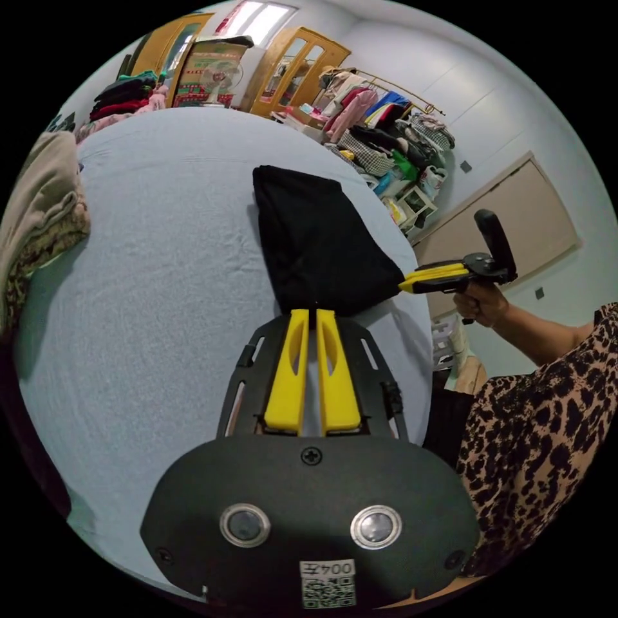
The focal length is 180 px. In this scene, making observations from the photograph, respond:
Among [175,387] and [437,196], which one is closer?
[175,387]

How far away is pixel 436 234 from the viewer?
1661 mm

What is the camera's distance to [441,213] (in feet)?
4.96

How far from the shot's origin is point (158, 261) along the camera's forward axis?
0.17 meters

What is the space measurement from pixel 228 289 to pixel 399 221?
1.81m

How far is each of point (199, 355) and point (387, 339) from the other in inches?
11.38

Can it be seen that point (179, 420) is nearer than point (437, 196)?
Yes

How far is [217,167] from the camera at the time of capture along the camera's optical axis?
255mm

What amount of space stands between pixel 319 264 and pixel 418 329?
28.8 cm

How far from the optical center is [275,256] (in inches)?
9.41

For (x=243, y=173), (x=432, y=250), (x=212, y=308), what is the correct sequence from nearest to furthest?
1. (x=212, y=308)
2. (x=243, y=173)
3. (x=432, y=250)

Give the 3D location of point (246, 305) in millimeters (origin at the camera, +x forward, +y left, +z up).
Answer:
(213, 78, 11)

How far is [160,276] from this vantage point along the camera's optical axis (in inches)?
6.48

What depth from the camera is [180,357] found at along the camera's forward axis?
0.15 metres

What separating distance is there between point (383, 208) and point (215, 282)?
1.871 feet

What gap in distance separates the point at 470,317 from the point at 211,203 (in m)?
0.49

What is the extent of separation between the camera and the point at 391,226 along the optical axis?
0.49 meters

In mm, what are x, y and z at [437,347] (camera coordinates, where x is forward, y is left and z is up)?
(1330, -1095, -282)

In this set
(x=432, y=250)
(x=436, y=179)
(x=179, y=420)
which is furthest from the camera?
(x=432, y=250)

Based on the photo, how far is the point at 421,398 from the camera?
1.023 ft

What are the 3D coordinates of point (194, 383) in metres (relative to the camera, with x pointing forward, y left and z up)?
(0.153, 0.118, -0.070)

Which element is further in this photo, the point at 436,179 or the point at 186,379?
the point at 436,179

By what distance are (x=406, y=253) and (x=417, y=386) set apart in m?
0.37
